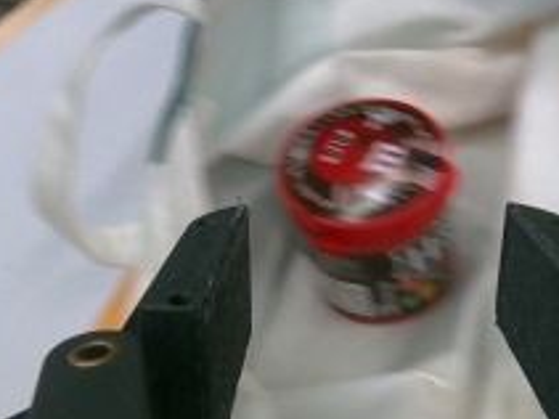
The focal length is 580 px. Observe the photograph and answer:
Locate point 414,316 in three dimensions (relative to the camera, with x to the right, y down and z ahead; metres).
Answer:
(0.058, 0.046, 0.242)

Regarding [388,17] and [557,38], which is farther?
[388,17]

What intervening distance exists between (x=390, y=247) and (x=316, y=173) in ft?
0.124

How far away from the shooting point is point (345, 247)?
0.658 feet

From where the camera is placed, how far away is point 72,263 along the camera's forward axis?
1.037 feet

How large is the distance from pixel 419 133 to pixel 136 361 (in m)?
0.164

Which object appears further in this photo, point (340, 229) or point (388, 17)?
point (388, 17)

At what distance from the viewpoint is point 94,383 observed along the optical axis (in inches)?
2.51

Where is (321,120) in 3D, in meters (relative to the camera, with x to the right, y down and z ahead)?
(0.017, -0.035, 0.226)

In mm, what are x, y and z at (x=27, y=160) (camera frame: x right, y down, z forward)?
(-161, -32, 382)

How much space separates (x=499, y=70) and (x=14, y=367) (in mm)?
272

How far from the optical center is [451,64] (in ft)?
0.881

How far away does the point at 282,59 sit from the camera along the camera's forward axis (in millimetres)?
284

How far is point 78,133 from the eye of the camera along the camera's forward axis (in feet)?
1.253

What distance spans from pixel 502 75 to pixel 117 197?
0.718 feet

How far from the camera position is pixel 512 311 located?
0.096m

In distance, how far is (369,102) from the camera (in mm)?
226

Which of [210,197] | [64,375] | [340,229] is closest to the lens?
[64,375]

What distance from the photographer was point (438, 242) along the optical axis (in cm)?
21.5

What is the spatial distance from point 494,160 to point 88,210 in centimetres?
22.5

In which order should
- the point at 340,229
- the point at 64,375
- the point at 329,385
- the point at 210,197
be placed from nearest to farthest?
1. the point at 64,375
2. the point at 340,229
3. the point at 329,385
4. the point at 210,197

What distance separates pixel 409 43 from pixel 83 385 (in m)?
0.248

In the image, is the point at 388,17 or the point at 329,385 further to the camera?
the point at 388,17
